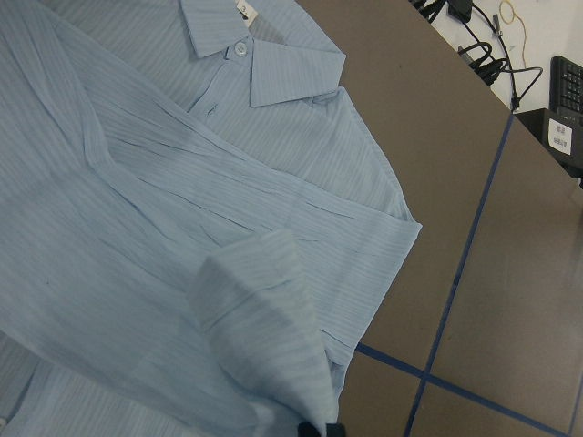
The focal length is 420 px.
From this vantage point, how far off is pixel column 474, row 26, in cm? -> 72.5 cm.
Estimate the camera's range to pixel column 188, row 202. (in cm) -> 37.0 cm.
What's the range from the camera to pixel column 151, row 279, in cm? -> 34.0 cm.
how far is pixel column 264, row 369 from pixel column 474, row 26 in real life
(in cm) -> 74.5 cm.
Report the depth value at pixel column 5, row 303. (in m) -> 0.283 m.
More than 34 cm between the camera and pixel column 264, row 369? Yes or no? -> No.
